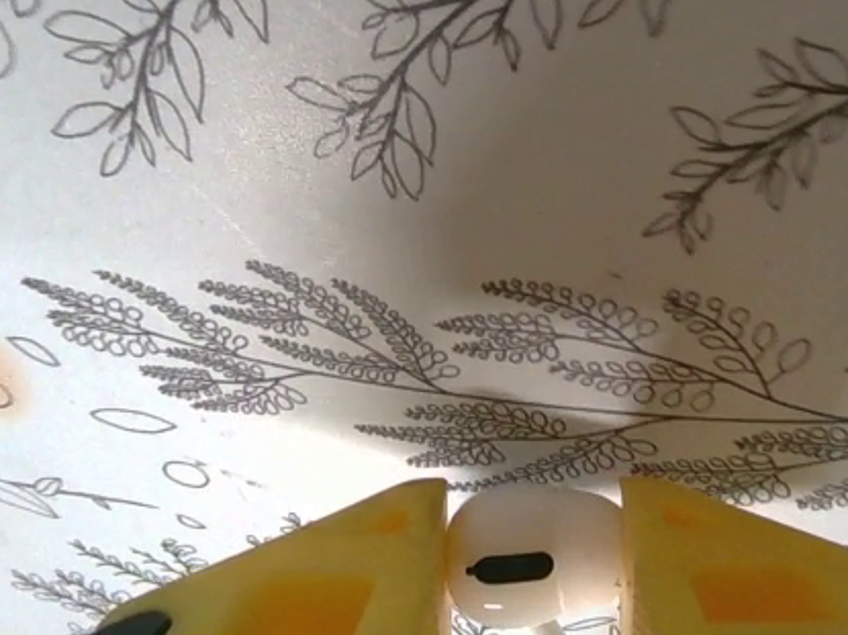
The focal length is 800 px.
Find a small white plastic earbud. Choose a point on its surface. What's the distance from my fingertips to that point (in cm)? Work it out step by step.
Where the fingertips would meet: at (533, 517), depth ~ 9.3 cm
Small white plastic earbud: at (532, 552), depth ~ 8.4 cm
Forward = object depth - fingertip depth = 8.4 - 9.3 = -0.9 cm
Right of the fingertips ~ 0.0 cm
Down from the fingertips ~ 0.0 cm
Distance = sqrt(forward**2 + right**2 + down**2) = sqrt((-0.9)**2 + 0.0**2 + 0.0**2) = 0.9 cm
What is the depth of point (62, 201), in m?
0.08
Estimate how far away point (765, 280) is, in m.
0.08
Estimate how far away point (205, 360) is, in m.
0.10
